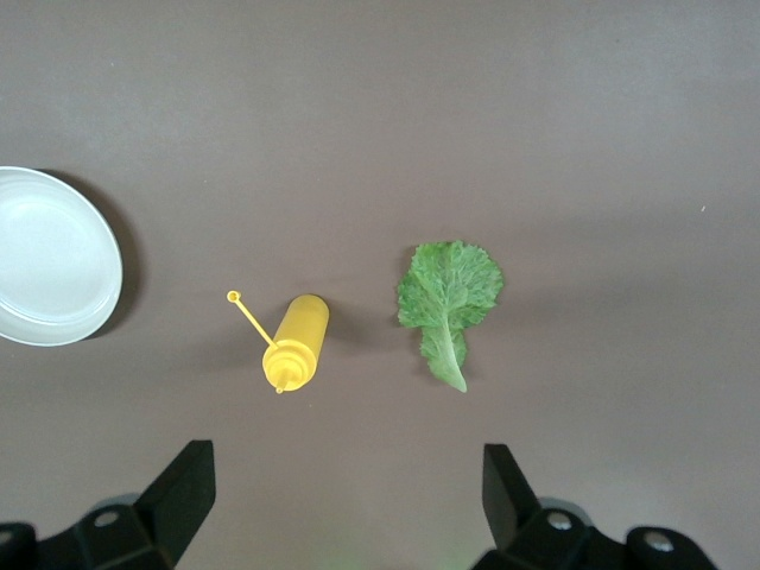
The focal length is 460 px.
Operator: Which direction, left or right, is a sideways-moving arm going if it passes over the yellow squeeze bottle near 291,356 before the green lettuce leaf?
Robot: Right
Operator: To drag a cursor across this photo from the yellow squeeze bottle near 291,356 to the green lettuce leaf, which way would you move the mouse, left or right?
Robot: Right
